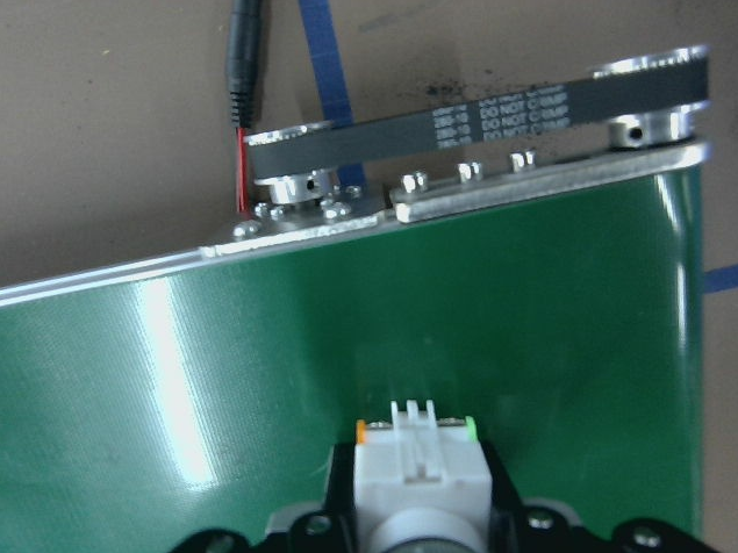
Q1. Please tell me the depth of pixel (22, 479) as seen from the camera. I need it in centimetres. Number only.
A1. 17.5

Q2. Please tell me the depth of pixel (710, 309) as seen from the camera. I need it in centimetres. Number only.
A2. 25.2

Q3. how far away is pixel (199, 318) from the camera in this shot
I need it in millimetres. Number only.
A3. 158

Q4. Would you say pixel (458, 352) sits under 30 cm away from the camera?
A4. Yes.

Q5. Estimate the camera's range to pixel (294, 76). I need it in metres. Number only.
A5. 0.214

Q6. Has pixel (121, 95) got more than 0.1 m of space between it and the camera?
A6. Yes.

